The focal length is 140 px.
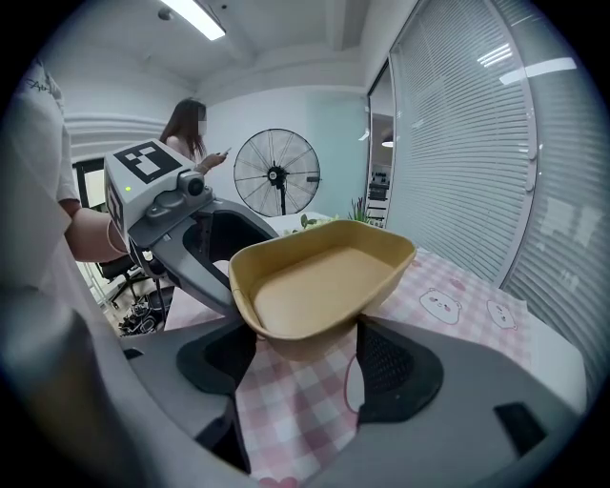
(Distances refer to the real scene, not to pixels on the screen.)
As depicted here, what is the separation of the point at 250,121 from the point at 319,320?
277.5 centimetres

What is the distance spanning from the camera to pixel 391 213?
4.014 ft

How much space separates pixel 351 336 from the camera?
166 mm

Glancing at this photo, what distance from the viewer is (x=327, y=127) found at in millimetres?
1731

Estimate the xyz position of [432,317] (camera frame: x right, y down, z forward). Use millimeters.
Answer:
(204, 119, 173)

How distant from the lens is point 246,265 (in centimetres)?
12.8

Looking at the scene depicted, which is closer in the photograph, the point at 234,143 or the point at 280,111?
the point at 280,111

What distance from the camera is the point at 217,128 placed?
1859 mm

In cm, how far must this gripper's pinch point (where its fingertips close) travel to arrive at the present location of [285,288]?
2.4

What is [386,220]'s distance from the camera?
4.348 feet

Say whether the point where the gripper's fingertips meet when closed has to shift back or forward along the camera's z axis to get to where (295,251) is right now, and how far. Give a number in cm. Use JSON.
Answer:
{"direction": "forward", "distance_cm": 3.3}

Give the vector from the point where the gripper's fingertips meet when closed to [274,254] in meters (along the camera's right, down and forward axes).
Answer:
(-0.023, -0.044, 0.031)

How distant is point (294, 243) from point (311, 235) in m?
0.018

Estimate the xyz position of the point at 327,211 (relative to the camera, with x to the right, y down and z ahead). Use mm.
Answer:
(340, -532, 2261)

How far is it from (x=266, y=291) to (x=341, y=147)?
230.7 centimetres

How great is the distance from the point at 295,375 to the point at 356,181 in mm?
2312

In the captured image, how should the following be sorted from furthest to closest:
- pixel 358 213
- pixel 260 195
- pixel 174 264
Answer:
pixel 260 195 > pixel 358 213 > pixel 174 264

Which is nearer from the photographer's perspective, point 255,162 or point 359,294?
point 359,294

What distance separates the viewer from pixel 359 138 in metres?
1.738

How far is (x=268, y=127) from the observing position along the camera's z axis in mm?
1813

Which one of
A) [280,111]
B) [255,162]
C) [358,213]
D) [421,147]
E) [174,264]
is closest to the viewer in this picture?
[174,264]

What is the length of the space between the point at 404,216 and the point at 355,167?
1295 millimetres

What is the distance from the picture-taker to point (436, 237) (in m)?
0.658

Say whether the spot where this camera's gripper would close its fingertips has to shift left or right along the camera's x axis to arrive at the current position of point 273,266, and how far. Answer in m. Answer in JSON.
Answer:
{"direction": "left", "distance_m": 0.025}

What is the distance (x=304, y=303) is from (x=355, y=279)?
0.051 m

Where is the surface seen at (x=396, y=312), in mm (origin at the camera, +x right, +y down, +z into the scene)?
(144, 109, 197)
